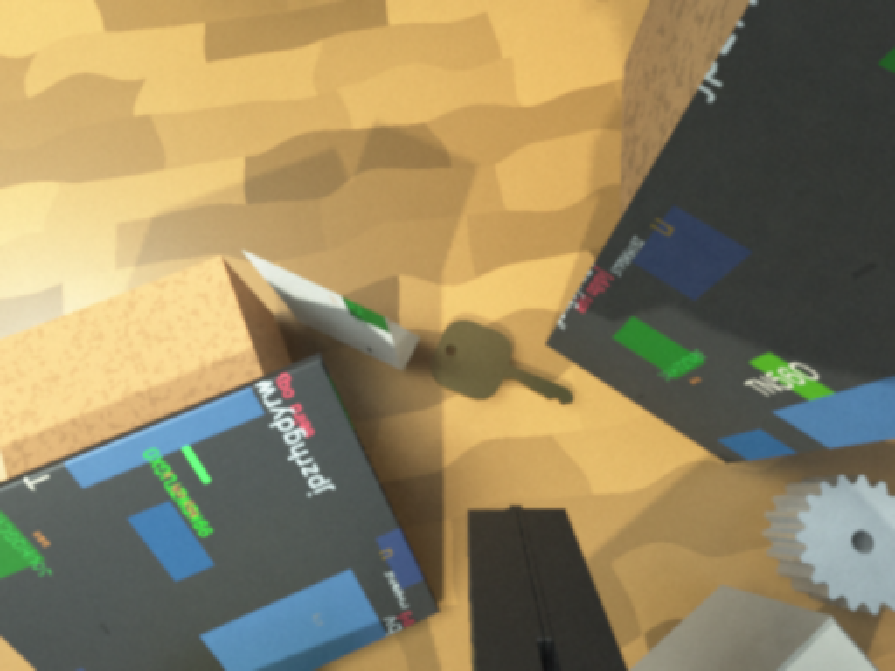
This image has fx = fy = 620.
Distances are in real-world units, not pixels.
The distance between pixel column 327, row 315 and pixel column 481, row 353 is 5.7 cm.
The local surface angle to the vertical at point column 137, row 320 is 90°.
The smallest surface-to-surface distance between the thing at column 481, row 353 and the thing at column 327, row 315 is 0.7 cm.
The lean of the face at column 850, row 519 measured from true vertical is 90°.
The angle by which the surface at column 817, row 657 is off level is 0°.
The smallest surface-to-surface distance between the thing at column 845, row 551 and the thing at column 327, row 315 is 12.9 cm.
